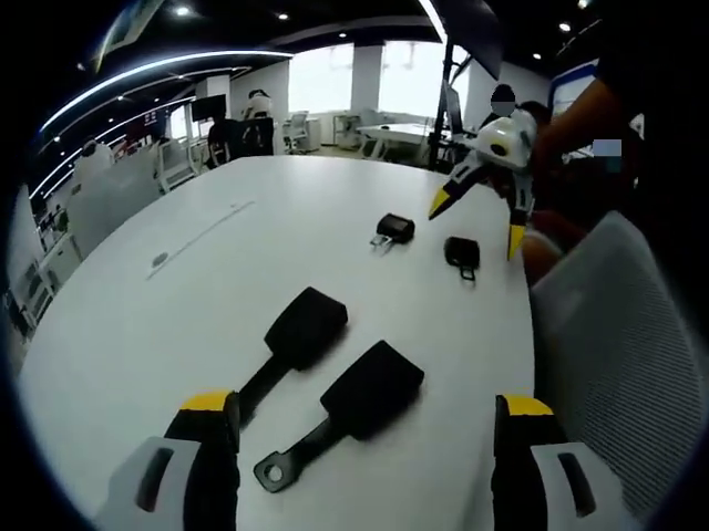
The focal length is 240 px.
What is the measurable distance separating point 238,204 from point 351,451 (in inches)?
21.22

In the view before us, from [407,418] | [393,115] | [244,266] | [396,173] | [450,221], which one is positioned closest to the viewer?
[407,418]

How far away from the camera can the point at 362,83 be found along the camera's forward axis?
320.2 centimetres

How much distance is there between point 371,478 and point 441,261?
0.281 meters

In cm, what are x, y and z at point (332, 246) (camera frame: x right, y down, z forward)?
(-4.7, -5.3, 34.3)

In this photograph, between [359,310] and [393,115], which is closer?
[359,310]

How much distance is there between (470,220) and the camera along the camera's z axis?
42.4cm

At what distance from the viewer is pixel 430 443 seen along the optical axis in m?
0.152

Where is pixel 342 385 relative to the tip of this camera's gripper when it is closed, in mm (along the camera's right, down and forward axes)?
(-20, 20, 50)

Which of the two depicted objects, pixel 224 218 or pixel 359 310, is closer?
pixel 359 310

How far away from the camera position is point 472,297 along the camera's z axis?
0.272 meters

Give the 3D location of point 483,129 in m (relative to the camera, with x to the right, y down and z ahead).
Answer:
(0.148, -0.190, 0.221)

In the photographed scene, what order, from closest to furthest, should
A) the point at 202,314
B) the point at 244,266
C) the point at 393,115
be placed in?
1. the point at 202,314
2. the point at 244,266
3. the point at 393,115

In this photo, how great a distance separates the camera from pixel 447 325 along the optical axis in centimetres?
24.0

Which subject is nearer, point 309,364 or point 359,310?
point 309,364

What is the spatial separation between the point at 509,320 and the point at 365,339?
17.6 cm

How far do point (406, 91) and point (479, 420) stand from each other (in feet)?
15.028

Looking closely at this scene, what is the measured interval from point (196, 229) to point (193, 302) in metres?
0.238

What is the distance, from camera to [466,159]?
0.291 meters

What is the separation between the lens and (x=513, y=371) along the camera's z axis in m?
0.195

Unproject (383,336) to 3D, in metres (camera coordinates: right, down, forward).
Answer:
(0.019, 0.055, 0.230)

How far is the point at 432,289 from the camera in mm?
281

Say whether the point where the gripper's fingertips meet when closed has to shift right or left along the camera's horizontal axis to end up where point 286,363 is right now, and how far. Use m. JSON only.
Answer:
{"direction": "left", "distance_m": 0.075}

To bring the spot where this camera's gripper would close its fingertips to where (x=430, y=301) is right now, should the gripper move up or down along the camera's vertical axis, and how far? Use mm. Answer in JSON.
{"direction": "up", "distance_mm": 36}

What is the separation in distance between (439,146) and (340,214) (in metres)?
0.702

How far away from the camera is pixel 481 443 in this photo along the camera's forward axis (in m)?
0.146

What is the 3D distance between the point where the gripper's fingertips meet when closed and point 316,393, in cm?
9.1
